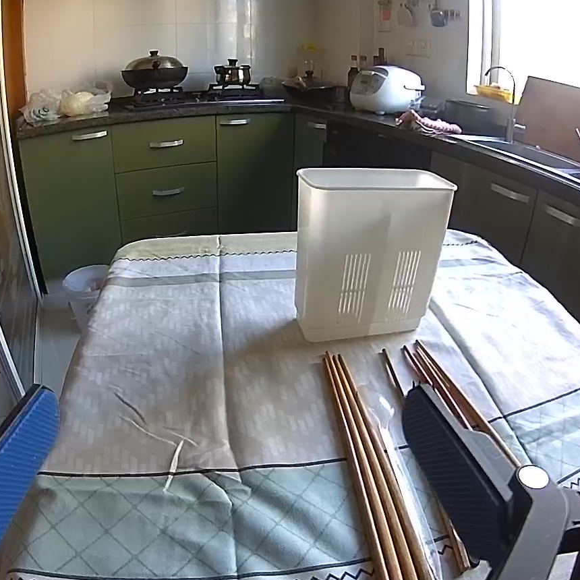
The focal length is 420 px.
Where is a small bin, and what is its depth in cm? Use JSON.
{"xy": [373, 226], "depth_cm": 33.8}
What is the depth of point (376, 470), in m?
0.258
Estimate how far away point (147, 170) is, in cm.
176.8
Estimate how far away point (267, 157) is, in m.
1.927
